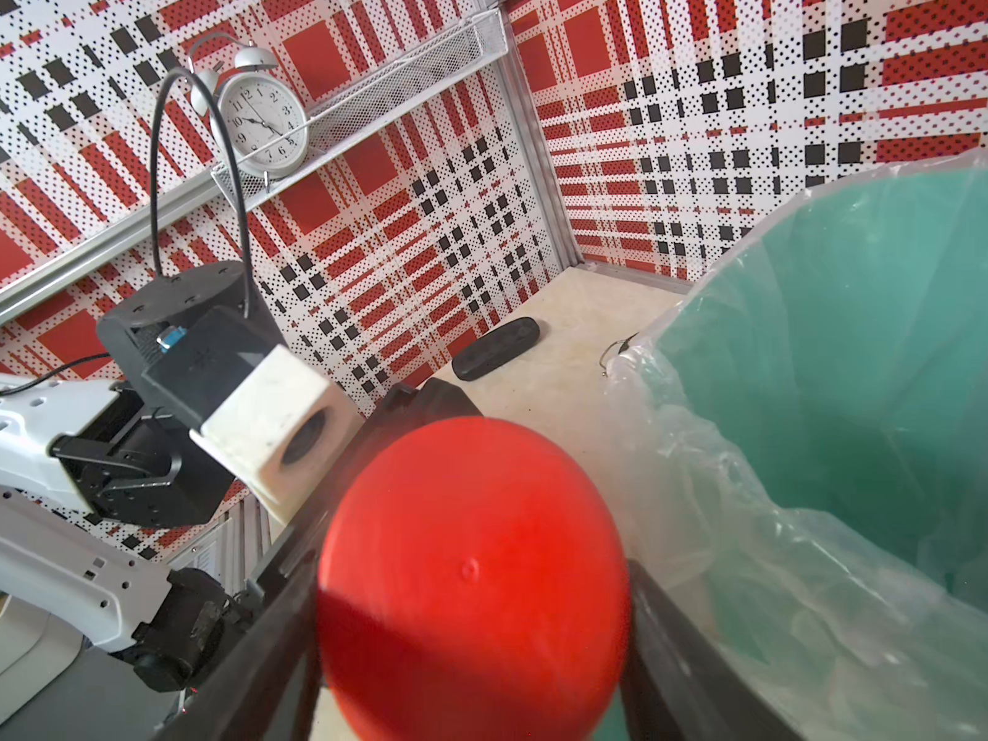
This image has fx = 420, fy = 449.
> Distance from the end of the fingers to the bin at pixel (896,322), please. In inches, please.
Approximately 12.2 in
